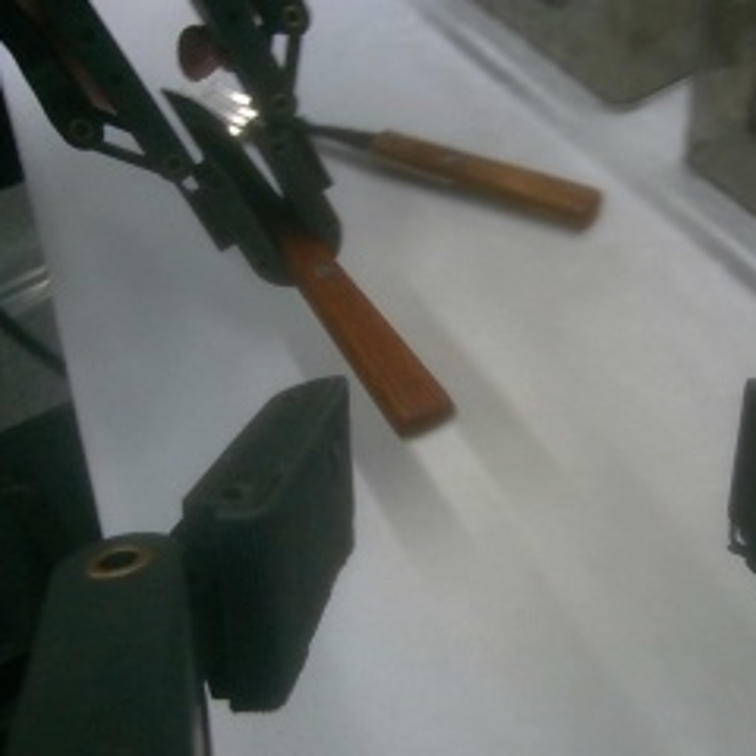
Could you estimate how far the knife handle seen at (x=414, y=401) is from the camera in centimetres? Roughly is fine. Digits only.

17

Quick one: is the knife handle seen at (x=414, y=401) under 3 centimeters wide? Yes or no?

Yes.

